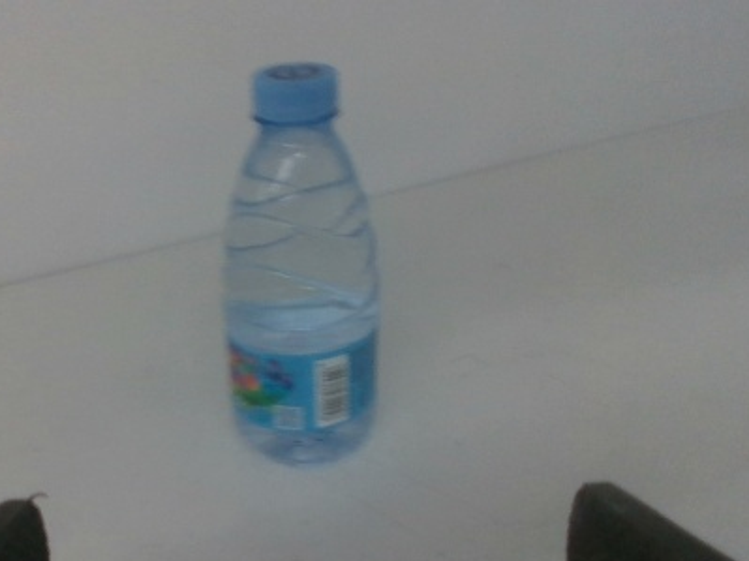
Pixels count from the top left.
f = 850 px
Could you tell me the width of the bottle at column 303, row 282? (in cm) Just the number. 6
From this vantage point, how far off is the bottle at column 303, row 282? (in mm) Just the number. 321
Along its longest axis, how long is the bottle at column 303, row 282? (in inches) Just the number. 6
